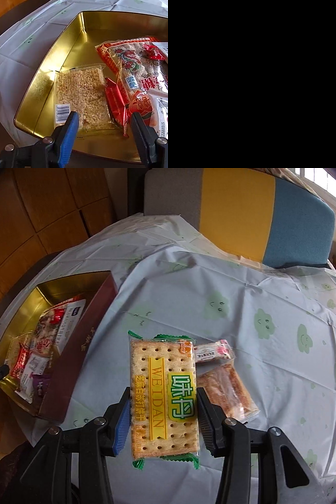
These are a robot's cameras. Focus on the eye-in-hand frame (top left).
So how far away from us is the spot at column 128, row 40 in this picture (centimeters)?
Approximately 24.2 centimeters.
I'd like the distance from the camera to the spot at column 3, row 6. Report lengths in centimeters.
About 59.7 centimeters.
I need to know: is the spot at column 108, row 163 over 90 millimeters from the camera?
Yes.
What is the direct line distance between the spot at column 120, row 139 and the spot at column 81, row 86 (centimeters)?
Around 9.0 centimeters, point to point.
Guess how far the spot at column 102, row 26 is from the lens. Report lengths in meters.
It's 0.295 meters away.
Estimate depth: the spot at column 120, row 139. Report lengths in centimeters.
15.7 centimeters, roughly.
